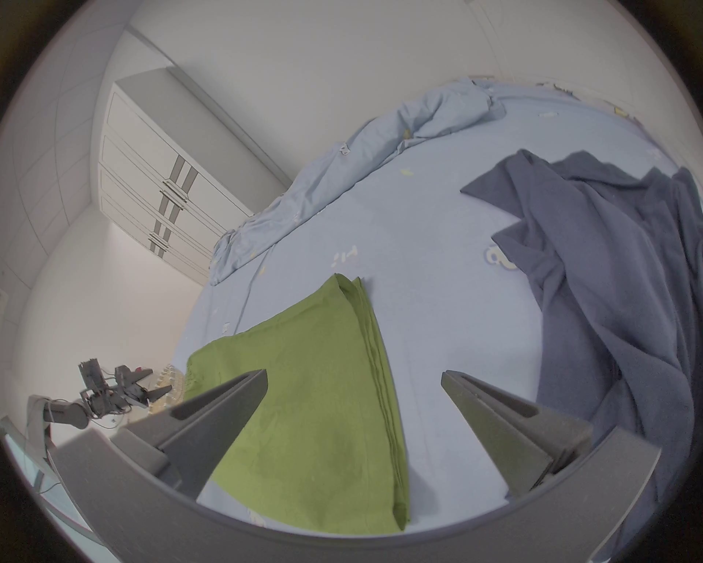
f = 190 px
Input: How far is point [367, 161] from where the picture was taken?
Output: Its depth is about 43.7 cm.
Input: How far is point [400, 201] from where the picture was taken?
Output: Its depth is about 30.3 cm.
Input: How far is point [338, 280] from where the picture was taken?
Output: Its depth is about 22.8 cm.
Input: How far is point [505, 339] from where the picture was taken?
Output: Its depth is about 11.9 cm.
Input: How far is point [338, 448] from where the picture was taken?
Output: Its depth is about 13.6 cm.
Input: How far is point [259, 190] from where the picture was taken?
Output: Its depth is about 121.7 cm.
